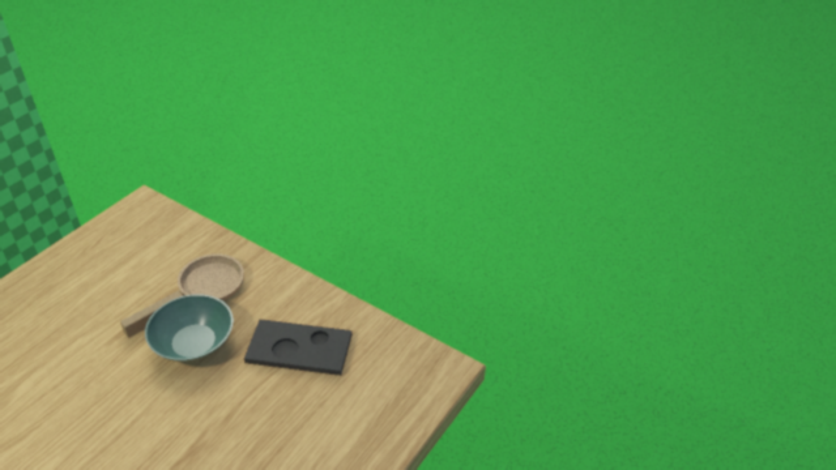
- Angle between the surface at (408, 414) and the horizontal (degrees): 0
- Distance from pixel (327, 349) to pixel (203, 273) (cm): 20.6
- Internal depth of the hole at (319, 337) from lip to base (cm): 0.6
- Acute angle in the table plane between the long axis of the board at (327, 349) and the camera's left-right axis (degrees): 8
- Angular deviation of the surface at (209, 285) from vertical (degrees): 90
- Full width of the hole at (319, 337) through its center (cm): 2.1
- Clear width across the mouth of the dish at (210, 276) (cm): 7.3
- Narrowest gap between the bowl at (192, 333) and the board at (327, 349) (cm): 2.5
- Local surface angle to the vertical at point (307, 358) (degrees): 90
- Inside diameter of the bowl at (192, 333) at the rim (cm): 9.2
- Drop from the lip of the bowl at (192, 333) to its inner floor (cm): 2.6
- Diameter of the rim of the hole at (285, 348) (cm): 3.0
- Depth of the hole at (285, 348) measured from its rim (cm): 0.5
